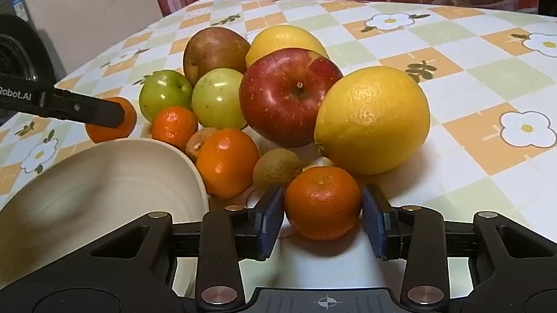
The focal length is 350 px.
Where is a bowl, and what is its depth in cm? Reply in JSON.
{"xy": [110, 183], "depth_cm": 21.2}
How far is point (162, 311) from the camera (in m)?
0.05
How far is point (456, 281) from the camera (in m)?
0.12
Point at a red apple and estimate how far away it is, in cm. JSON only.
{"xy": [286, 86], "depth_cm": 20.3}
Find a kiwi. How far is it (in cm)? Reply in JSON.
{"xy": [280, 166], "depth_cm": 18.4}
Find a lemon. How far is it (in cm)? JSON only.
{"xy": [374, 115], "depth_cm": 16.6}
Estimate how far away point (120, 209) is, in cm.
19.3
